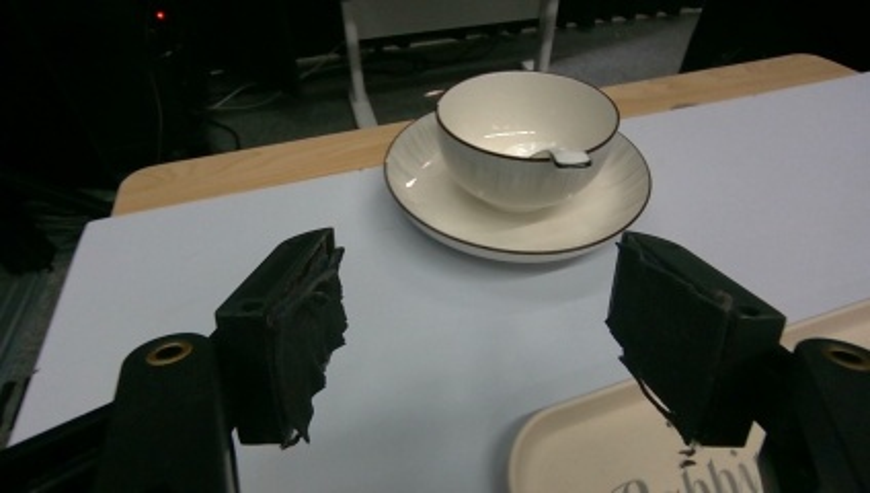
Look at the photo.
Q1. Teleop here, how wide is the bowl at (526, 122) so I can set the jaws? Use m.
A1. 0.109 m

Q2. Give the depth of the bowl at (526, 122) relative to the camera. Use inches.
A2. 12.8 in

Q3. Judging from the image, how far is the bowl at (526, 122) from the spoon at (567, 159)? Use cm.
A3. 12.3 cm

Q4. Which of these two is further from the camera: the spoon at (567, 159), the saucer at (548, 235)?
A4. the saucer

